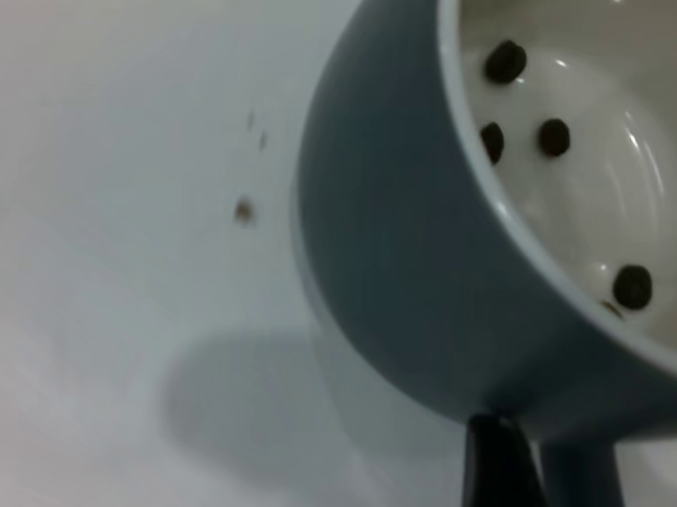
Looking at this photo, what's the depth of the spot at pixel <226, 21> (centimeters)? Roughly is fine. 17 cm
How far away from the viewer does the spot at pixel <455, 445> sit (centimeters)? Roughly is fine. 16 cm
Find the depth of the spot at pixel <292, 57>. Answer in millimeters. 169 mm
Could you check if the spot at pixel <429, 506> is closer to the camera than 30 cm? yes
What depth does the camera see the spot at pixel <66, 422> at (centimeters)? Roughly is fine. 15 cm
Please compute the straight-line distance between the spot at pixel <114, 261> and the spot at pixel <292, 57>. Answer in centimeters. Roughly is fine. 6 cm
